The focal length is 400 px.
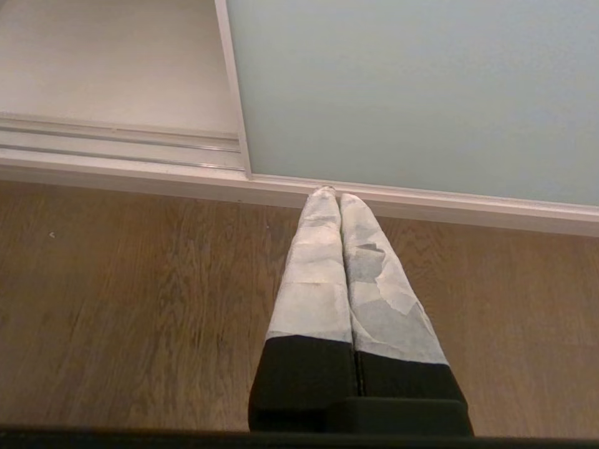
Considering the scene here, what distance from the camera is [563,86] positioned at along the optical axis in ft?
1.594

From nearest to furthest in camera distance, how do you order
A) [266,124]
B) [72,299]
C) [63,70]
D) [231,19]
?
1. [231,19]
2. [266,124]
3. [72,299]
4. [63,70]

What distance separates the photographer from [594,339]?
2.366ft

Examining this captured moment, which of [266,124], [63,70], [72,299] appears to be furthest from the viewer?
[63,70]

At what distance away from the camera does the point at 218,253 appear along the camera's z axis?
0.764 meters

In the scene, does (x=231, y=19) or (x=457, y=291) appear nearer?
(x=231, y=19)

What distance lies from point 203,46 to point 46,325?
0.650 m

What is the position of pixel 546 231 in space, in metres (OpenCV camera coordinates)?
(0.497, 0.013, 0.800)

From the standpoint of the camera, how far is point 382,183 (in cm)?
72.0

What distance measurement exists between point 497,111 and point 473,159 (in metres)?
0.112

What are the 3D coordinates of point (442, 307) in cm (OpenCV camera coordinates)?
(26.2, 15.4, 73.5)

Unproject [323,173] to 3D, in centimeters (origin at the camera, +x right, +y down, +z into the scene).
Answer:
(4.2, -9.1, 71.0)

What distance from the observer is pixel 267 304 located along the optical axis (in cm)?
72.5

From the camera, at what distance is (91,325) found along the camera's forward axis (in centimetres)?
69.5

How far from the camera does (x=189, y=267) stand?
74.9 cm

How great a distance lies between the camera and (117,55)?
0.868m

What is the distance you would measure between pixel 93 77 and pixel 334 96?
0.589m

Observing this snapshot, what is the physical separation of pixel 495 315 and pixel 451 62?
0.481 m

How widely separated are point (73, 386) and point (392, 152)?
646 millimetres

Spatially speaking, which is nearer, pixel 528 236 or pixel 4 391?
pixel 4 391

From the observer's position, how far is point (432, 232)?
79.8 centimetres

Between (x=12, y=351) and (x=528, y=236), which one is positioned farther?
(x=528, y=236)

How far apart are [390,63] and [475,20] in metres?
0.100
